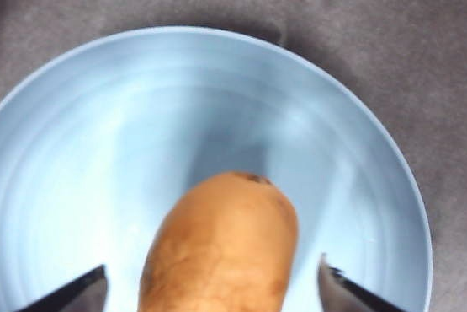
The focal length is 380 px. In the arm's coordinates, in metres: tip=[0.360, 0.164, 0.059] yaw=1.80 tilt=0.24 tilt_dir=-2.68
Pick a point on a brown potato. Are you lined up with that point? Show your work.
Brown potato: at (214, 282)
Spot straight below the gripper: (214, 274)
Error right in the picture ≈ 0.000 m
Error up in the picture ≈ 0.002 m
Picture right, in the arm's axes = (cos(yaw), sin(yaw)) = (cos(1.80), sin(1.80)) = (-0.227, 0.974)
Picture up, in the arm's axes = (-sin(yaw), cos(yaw)) = (-0.974, -0.227)
Move = error right * picture right + error up * picture up = 0.000 * (-0.227, 0.974) + 0.002 * (-0.974, -0.227) = (-0.002, 0.000) m
New position = tip + move = (0.360, 0.164) + (-0.002, 0.000) = (0.358, 0.164) m
Length of the move = sqrt((-0.002)^2 + 0.000^2) = 0.002 m
Lined up (within 0.02 m)? 0.002 < 0.02, so yes
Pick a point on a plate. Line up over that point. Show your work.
Plate: at (71, 174)
Spot straight below the gripper: (214, 274)
Error right in the picture ≈ -0.066 m
Error up in the picture ≈ 0.031 m
Picture right, in the arm's axes = (cos(yaw), sin(yaw)) = (cos(1.80), sin(1.80)) = (-0.227, 0.974)
Picture up, in the arm's axes = (-sin(yaw), cos(yaw)) = (-0.974, -0.227)
Move = error right * picture right + error up * picture up = -0.066 * (-0.227, 0.974) + 0.031 * (-0.974, -0.227) = (-0.015, -0.071) m
New position = tip + move = (0.360, 0.164) + (-0.015, -0.071) = (0.345, 0.093) m
Length of the move = sqrt((-0.015)^2 + (-0.071)^2) = 0.073 m
Lined up before moving (within 0.02 m)? 0.073 >= 0.02, so no
